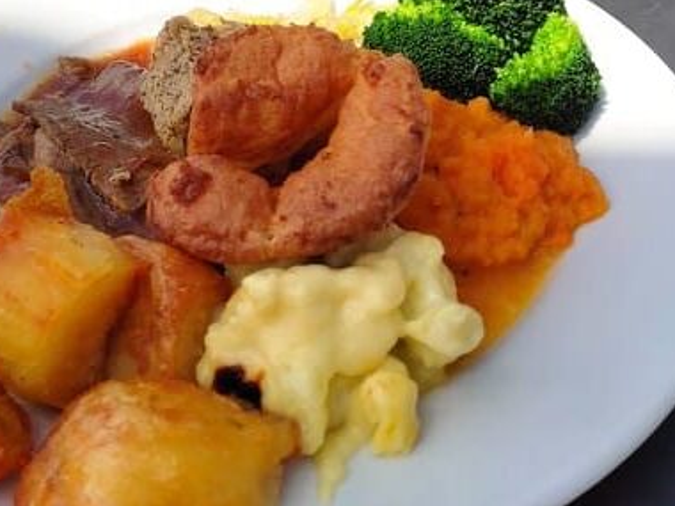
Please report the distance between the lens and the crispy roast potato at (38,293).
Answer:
50.0 cm.
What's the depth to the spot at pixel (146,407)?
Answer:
47.7 cm.
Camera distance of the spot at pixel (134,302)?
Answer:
51.6 cm.
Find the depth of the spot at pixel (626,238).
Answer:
54.9 cm.
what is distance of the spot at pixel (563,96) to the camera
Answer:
59.0 cm.
